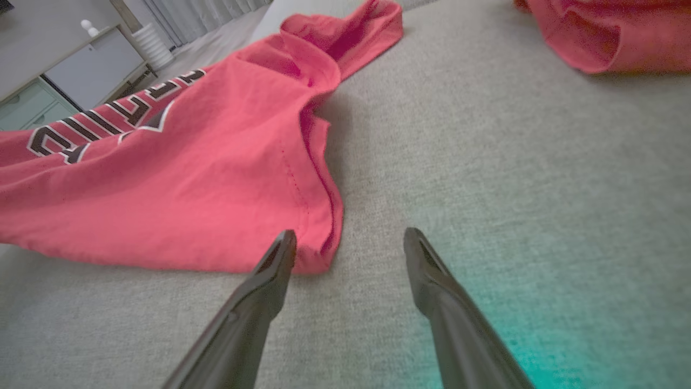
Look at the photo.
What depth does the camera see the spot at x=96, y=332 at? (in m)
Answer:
That's 0.134 m.
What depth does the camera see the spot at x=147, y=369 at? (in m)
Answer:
That's 0.111 m.
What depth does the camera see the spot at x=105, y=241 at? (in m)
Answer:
That's 0.153 m.
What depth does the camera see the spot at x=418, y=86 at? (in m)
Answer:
That's 0.162 m.
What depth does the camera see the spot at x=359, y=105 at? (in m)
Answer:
That's 0.168 m.
